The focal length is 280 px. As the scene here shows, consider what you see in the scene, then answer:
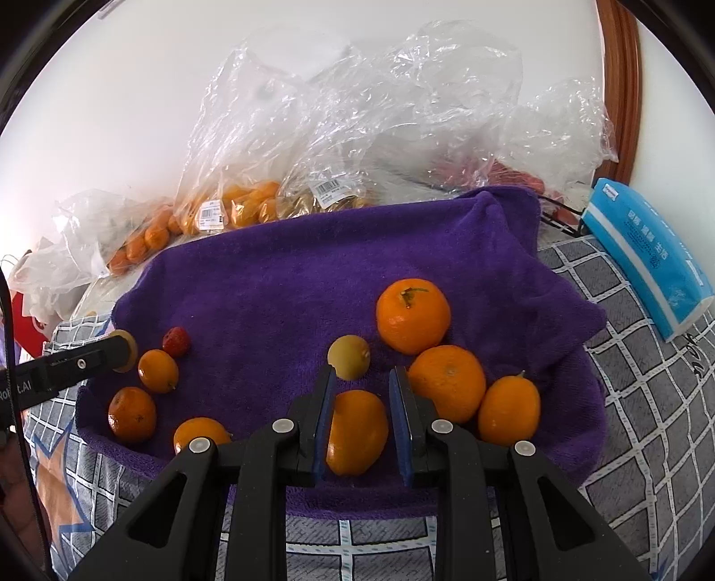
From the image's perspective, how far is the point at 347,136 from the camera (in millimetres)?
229

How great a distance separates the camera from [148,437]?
0.410 feet

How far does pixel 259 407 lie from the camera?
147 mm

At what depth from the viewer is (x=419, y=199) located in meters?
0.25

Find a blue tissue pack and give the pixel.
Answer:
(643, 255)

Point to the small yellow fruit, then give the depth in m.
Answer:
[348, 357], 0.137 m

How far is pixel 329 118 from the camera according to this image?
0.23 meters

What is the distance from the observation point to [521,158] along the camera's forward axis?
0.859 feet

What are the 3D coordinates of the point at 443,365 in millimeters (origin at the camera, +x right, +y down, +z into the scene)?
(37, 28, 121)

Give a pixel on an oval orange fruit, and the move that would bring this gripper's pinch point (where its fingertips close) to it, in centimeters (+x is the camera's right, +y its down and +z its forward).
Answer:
[357,434], offset (-0.3, 1.7, -2.4)

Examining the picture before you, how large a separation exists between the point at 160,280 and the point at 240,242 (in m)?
0.10

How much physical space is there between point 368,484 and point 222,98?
371mm

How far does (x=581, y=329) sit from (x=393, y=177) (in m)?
0.21

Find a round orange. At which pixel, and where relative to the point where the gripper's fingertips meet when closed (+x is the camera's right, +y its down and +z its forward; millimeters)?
[446,389], offset (37, 2, -13)

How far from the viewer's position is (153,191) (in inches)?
13.54

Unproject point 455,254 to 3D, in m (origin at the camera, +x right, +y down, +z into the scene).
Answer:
(0.073, -0.039, 0.207)

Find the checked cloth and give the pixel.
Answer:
(647, 402)

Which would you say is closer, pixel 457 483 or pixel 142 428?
pixel 457 483

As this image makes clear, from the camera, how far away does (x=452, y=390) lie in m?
0.12

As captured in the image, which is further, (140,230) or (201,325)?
(140,230)

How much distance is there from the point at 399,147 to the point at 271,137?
15.7cm

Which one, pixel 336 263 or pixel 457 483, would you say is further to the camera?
pixel 336 263
